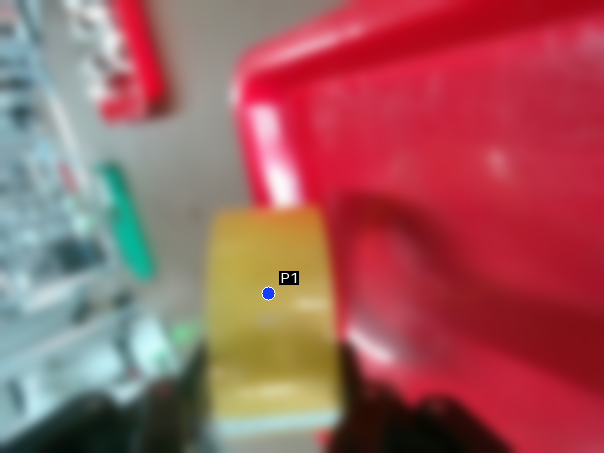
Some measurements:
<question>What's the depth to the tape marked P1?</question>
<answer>About 13.7 centimeters</answer>
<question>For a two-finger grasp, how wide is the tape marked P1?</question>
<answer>About 4.8 centimeters</answer>
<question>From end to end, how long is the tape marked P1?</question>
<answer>About 9.3 centimeters</answer>
